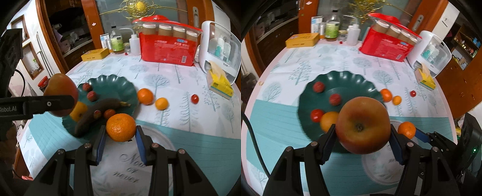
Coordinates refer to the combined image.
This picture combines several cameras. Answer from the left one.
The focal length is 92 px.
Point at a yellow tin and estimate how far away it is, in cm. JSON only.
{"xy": [95, 55], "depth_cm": 52.0}
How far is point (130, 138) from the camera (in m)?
0.109
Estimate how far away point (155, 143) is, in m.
0.078
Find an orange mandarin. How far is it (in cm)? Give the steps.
Location: (121, 127)
Endpoints: (121, 113), (121, 142)
Apparent size = 142 - 113 = 29 px
Physical size: about 3.6 cm
Distance = focal length * physical size / apparent size = 92 * 3.6 / 29 = 11.4 cm
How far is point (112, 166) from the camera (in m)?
0.160
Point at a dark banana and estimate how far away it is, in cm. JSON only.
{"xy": [86, 117], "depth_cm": 20.7}
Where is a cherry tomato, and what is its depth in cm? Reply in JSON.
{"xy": [194, 98], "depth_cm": 20.7}
